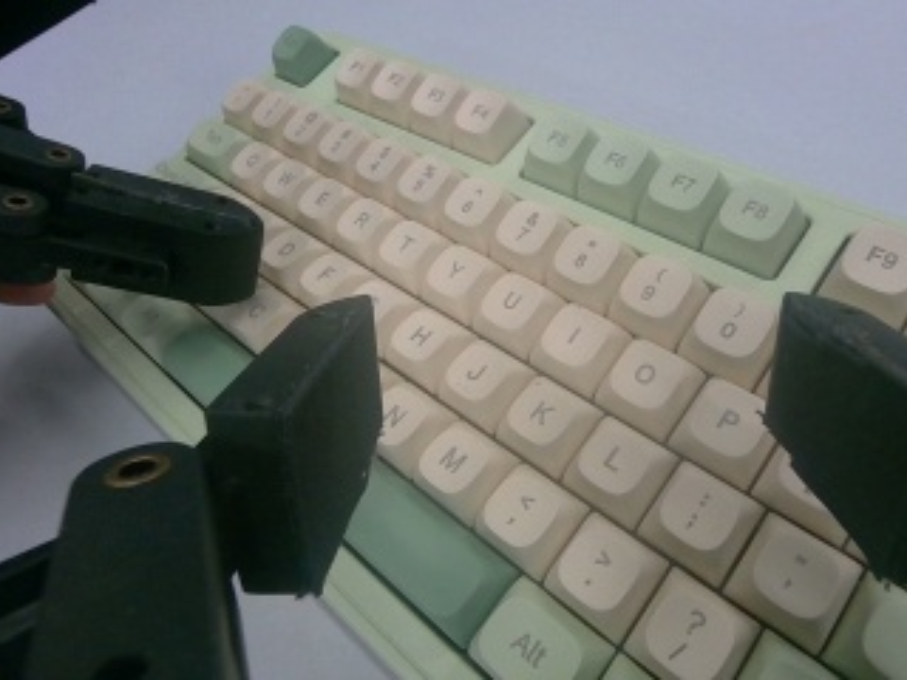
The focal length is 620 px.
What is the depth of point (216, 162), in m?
0.205
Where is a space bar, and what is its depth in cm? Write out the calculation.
Location: (420, 551)
Opposite edges: (395, 587), (450, 519)
Size in pixels = √((450 − 395)² + (587 − 519)²) = 87 px
Actual size ≈ 1.7 cm
Depth = focal length × actual size / size in pixels = 620 × 1.7 / 87 = 12.1 cm
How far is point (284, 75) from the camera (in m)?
0.225
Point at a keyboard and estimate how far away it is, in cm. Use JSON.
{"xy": [593, 536], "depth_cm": 11.6}
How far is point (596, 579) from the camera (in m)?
0.111
